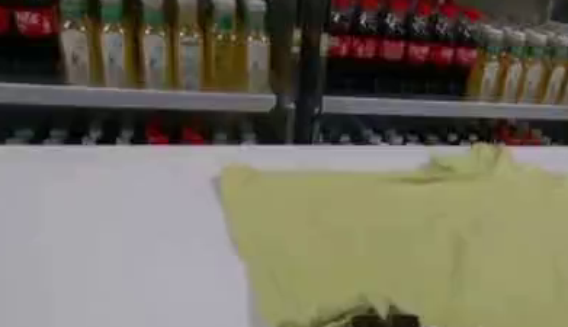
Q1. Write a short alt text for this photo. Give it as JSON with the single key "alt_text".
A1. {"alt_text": "A yellow-green garment lying on a white surface, with shelves of bottled drinks behind it"}

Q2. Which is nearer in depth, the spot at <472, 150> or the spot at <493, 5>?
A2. spot at <472, 150>

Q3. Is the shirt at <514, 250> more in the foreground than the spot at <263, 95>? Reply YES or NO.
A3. YES

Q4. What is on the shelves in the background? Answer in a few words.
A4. Rows of bottled drinks

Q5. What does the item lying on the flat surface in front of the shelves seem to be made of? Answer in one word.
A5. Fabric

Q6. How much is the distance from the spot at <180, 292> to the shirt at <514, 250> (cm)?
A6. 31.4

